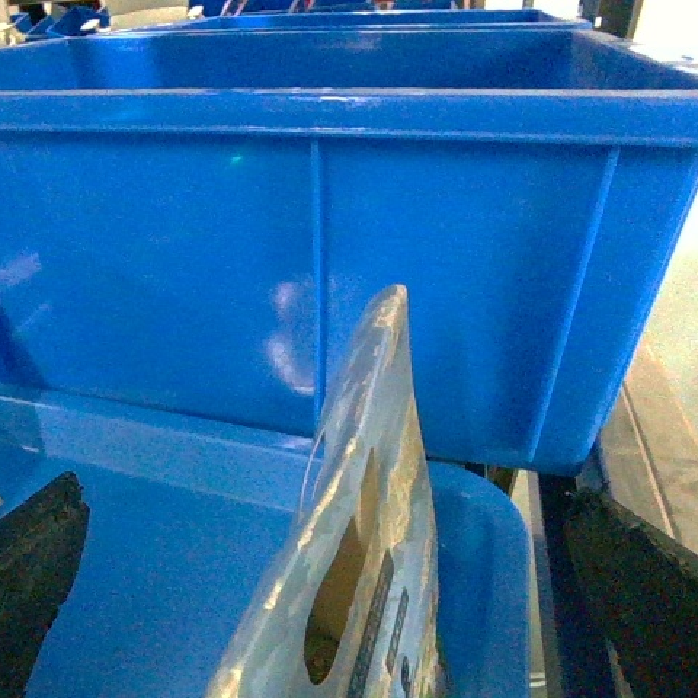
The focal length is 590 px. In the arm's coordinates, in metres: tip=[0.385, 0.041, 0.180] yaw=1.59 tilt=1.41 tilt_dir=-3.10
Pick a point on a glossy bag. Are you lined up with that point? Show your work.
Glossy bag: pixel (356, 524)
Going straight down, the gripper lands at: (324, 493)
Offset right in the picture ~ 0.005 m
Offset up in the picture ~ -0.001 m
Picture right, in the arm's axes = (cos(yaw), sin(yaw)) = (cos(1.59), sin(1.59)) = (-0.019, 1.000)
Picture up, in the arm's axes = (-sin(yaw), cos(yaw)) = (-1.000, -0.019)
Move = offset right * picture right + offset up * picture up = 0.005 * (-0.019, 1.000) + (-0.001) * (-1.000, -0.019) = (0.001, 0.005) m
Target = tip + move = (0.385, 0.041) + (0.001, 0.005) = (0.386, 0.046) m
Length of the move = sqrt(0.001**2 + 0.005**2) = 0.005 m
Lined up (within 0.02 m)? 0.005 < 0.02, so yes
